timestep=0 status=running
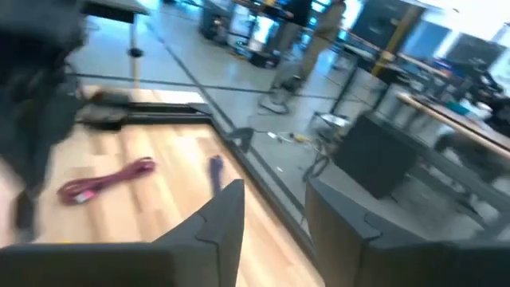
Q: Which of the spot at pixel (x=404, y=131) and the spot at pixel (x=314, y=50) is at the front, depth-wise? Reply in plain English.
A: From the camera's viewpoint, the closer of the spot at pixel (x=404, y=131) and the spot at pixel (x=314, y=50) is the spot at pixel (x=404, y=131).
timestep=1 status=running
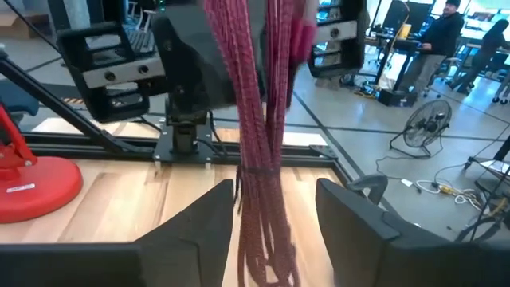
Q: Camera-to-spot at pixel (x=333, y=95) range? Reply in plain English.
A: The distance from the camera to the spot at pixel (x=333, y=95) is 4.3 metres.
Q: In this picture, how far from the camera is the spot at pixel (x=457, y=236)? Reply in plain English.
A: Along the camera's viewing axis, the spot at pixel (x=457, y=236) is 1.8 metres out.
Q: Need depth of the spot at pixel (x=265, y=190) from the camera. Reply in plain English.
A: The estimated depth of the spot at pixel (x=265, y=190) from the camera is 0.1 metres.
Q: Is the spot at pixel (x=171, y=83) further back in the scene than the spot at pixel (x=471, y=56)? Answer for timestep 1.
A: No
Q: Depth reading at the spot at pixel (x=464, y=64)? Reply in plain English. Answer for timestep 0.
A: Seen from the camera, the spot at pixel (x=464, y=64) lies at a depth of 2.7 metres.
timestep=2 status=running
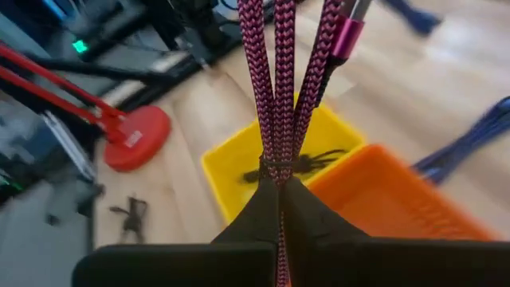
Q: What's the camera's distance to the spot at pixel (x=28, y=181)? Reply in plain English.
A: The estimated depth of the spot at pixel (x=28, y=181) from the camera is 0.6 metres.
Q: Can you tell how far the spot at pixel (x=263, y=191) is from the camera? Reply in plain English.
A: Relative to the camera, the spot at pixel (x=263, y=191) sits at a depth of 0.1 metres.
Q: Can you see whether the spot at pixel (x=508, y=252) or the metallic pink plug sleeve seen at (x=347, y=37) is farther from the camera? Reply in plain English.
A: Looking at the spot at pixel (x=508, y=252) and the metallic pink plug sleeve seen at (x=347, y=37), the one further back is the metallic pink plug sleeve seen at (x=347, y=37).
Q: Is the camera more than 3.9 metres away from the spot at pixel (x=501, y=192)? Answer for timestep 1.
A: No
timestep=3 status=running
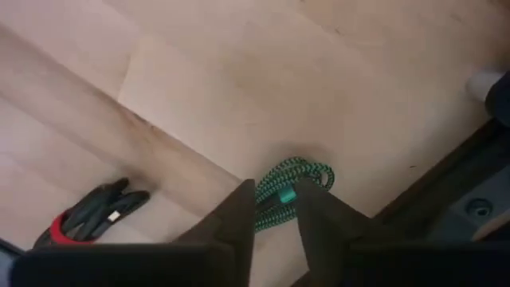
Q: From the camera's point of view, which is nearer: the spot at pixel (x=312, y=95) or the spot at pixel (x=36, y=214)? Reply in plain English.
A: Comparing the spot at pixel (x=312, y=95) and the spot at pixel (x=36, y=214), the smaller distance from the camera belongs to the spot at pixel (x=312, y=95).
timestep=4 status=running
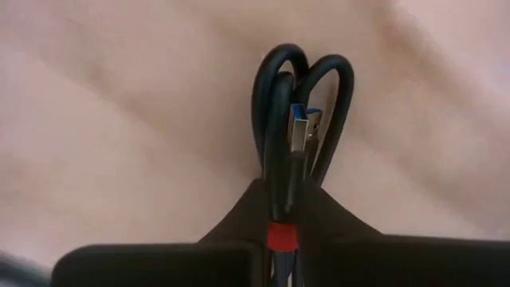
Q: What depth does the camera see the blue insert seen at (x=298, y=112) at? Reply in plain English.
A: The distance from the camera to the blue insert seen at (x=298, y=112) is 0.1 metres.
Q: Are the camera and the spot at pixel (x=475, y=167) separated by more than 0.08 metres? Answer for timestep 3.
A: Yes
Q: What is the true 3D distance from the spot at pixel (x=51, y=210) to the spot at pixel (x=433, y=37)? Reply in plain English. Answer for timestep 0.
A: The straight-line distance between the spot at pixel (x=51, y=210) and the spot at pixel (x=433, y=37) is 3.6 metres.
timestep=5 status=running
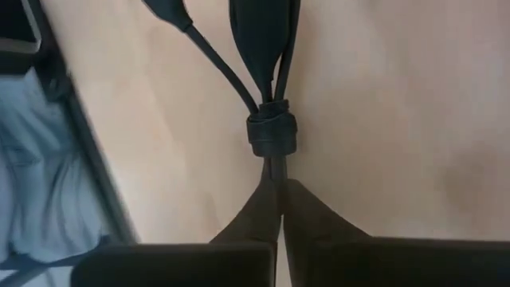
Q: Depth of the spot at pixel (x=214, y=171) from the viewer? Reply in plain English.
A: From the viewpoint of this photo, the spot at pixel (x=214, y=171) is 0.1 metres away.
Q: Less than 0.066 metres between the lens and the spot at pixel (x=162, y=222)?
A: No
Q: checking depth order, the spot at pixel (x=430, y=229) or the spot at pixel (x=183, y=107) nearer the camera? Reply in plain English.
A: Of the spot at pixel (x=430, y=229) and the spot at pixel (x=183, y=107), the lower depth value goes to the spot at pixel (x=430, y=229).
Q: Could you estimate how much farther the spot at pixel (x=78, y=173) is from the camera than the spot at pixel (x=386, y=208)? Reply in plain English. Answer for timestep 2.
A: The range offset of the spot at pixel (x=78, y=173) beyond the spot at pixel (x=386, y=208) is 0.3 metres.
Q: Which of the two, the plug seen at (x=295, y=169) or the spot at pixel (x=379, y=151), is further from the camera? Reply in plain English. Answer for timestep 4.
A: Comparing the spot at pixel (x=379, y=151) and the plug seen at (x=295, y=169), the more distant object is the spot at pixel (x=379, y=151).
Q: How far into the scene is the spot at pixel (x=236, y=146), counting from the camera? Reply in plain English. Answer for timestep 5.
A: From the lens, the spot at pixel (x=236, y=146) is about 0.1 metres away.
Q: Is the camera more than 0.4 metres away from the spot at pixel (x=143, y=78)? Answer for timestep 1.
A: No
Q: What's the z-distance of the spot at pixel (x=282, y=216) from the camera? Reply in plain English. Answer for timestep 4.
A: Looking through the camera, the spot at pixel (x=282, y=216) is about 0.1 metres away.
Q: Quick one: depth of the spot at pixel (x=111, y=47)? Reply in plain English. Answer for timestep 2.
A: The distance from the camera to the spot at pixel (x=111, y=47) is 0.9 metres.
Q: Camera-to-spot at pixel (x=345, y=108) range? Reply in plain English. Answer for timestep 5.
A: The camera depth at the spot at pixel (x=345, y=108) is 0.1 metres.
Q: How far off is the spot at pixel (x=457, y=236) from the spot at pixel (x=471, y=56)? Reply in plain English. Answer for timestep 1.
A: distance from the spot at pixel (x=471, y=56) to the spot at pixel (x=457, y=236) is roughly 4.3 metres
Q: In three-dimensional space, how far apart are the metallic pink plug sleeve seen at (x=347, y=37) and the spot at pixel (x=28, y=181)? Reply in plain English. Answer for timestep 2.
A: The 3D distance between the metallic pink plug sleeve seen at (x=347, y=37) and the spot at pixel (x=28, y=181) comes to 0.7 metres.
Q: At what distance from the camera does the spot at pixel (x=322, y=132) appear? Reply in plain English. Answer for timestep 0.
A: The spot at pixel (x=322, y=132) is at a depth of 3.2 metres.
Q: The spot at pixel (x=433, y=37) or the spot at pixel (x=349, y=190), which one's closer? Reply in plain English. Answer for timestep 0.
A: Checking the spot at pixel (x=349, y=190) against the spot at pixel (x=433, y=37), the one with less depth is the spot at pixel (x=349, y=190).
